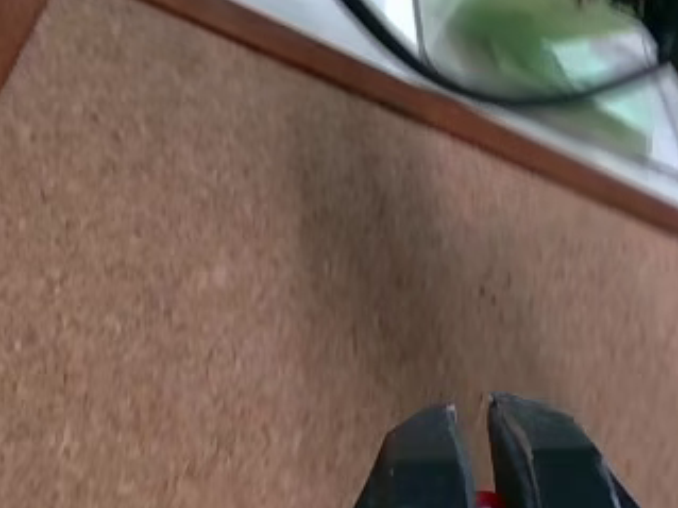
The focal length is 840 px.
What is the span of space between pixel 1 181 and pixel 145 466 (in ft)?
0.243

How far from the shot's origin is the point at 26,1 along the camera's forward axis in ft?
0.774

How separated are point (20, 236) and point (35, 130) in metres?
0.033

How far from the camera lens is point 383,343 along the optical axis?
0.217 m

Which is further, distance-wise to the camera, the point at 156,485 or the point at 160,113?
the point at 160,113

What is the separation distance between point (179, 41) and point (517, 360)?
5.33 inches

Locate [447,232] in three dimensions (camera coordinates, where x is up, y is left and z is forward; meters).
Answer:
(0.006, -0.034, 0.259)

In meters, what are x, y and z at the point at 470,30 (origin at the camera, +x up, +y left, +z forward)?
(0.087, -0.052, 0.335)

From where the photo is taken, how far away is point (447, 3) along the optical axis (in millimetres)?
330

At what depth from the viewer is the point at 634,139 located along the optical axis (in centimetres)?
36.5

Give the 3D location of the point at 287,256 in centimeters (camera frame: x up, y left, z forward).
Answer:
(-0.1, 1.3, 22.0)

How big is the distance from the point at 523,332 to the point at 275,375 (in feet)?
0.286

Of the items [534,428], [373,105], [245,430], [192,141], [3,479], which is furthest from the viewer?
[373,105]

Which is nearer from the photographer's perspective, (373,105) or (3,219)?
(3,219)

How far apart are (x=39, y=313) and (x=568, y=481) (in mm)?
133

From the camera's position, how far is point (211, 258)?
20.8 cm

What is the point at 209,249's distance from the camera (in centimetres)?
20.9

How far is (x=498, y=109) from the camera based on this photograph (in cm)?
32.8

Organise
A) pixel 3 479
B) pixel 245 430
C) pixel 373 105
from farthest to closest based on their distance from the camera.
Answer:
pixel 373 105 > pixel 245 430 > pixel 3 479

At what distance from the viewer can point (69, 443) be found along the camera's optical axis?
16.3 centimetres

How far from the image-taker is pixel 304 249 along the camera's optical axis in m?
0.225

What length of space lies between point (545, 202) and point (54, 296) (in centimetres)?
17.7

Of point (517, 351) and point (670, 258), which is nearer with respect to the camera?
point (517, 351)
